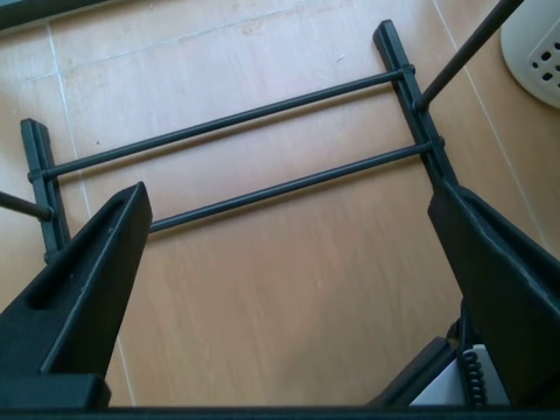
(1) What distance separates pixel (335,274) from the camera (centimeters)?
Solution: About 71.3cm
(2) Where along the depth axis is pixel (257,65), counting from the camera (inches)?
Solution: About 30.5in
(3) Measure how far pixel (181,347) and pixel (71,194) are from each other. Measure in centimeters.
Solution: About 35.3cm
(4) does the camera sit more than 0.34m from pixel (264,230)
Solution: Yes
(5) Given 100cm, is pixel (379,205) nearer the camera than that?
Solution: Yes
